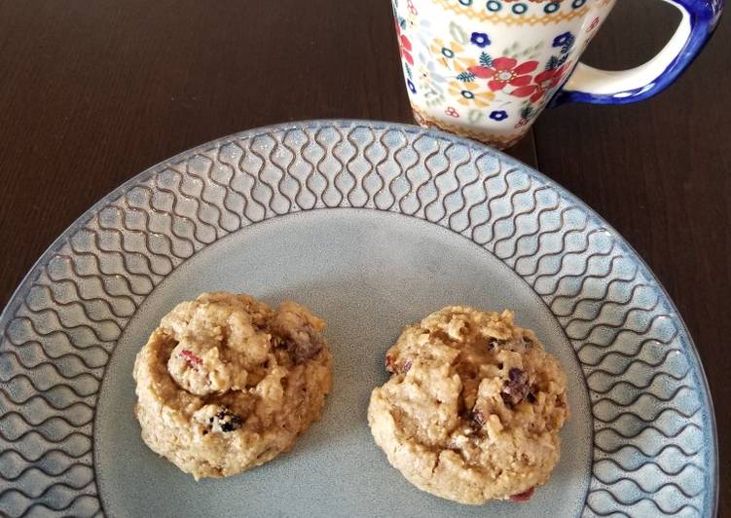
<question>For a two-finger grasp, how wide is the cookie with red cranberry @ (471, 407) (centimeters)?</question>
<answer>About 6.7 cm across.</answer>
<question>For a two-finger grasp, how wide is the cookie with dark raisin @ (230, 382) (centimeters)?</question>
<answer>About 6.7 cm across.</answer>
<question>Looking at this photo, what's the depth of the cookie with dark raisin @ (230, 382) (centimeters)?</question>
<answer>It's 30.2 cm away.</answer>
